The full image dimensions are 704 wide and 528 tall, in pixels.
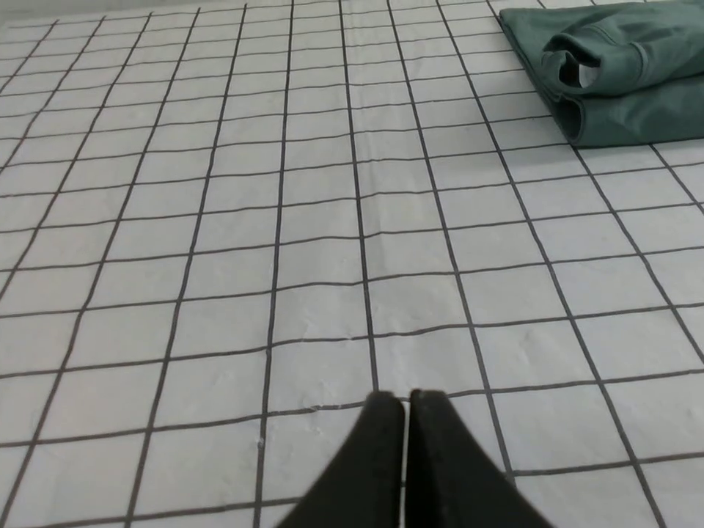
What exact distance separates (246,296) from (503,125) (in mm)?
225

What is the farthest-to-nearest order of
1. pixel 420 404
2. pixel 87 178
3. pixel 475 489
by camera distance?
1. pixel 87 178
2. pixel 420 404
3. pixel 475 489

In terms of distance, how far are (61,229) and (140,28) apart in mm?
330

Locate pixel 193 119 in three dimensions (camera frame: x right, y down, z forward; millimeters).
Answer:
(-115, -106, 497)

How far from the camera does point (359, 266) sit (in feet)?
1.147

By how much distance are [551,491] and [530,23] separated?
445 millimetres

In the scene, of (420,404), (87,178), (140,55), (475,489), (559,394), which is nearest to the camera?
(475,489)

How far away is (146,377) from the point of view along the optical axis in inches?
11.89

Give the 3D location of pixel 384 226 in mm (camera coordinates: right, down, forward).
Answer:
(19, -21, 376)

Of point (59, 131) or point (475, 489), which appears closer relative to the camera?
point (475, 489)

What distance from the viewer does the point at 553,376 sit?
11.04 inches

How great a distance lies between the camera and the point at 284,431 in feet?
0.892

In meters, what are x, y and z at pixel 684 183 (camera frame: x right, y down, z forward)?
(0.196, -0.047, 0.381)

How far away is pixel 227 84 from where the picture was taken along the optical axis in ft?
1.773

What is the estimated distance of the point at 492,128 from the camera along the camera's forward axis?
1.482ft

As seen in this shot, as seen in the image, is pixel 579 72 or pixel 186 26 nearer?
pixel 579 72

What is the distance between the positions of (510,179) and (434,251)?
8.5 cm

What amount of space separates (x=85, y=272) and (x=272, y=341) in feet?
0.399

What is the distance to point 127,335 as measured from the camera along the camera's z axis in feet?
1.064

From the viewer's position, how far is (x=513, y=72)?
0.516 meters

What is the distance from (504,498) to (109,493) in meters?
0.218

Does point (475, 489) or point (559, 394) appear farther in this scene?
point (559, 394)

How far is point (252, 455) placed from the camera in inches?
10.42
